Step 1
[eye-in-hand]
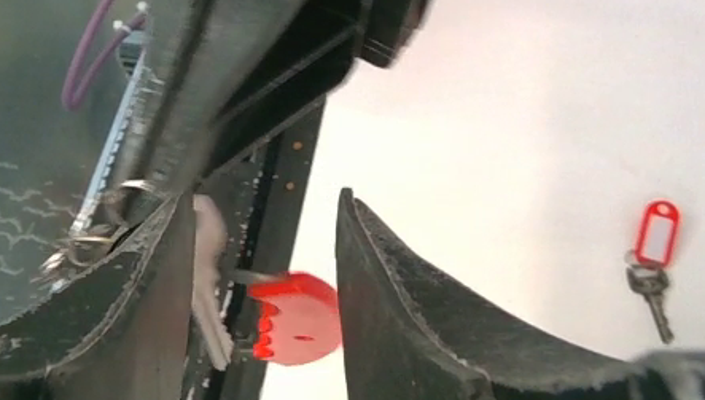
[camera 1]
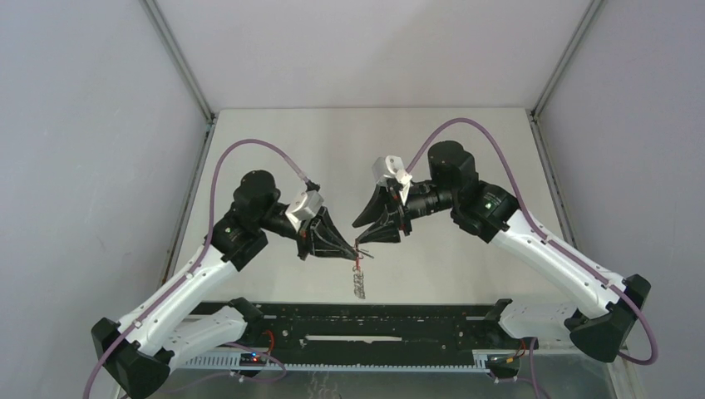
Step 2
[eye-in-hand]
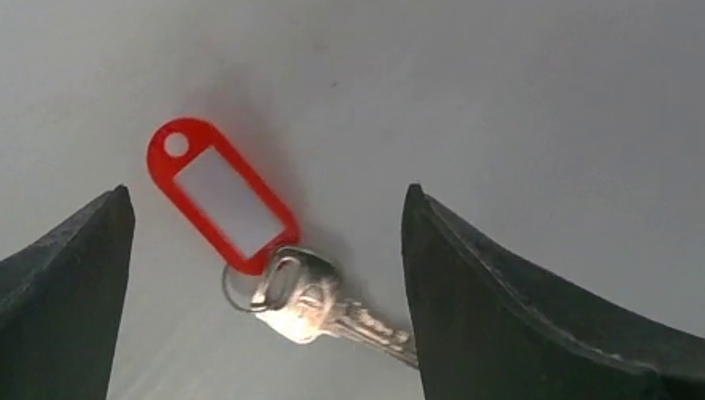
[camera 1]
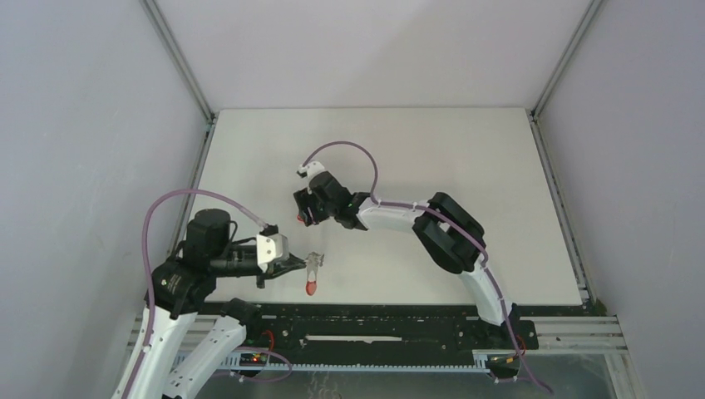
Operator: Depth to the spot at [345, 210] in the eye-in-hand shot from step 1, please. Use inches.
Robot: 5
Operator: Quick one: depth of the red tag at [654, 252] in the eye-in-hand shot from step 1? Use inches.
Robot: 20
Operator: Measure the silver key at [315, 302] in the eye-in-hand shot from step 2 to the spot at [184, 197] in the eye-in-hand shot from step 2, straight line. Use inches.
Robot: 2
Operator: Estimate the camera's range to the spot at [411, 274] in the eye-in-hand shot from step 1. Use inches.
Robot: 4
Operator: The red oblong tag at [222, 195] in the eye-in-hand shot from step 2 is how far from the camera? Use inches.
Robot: 7
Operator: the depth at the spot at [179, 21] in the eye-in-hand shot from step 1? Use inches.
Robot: 6
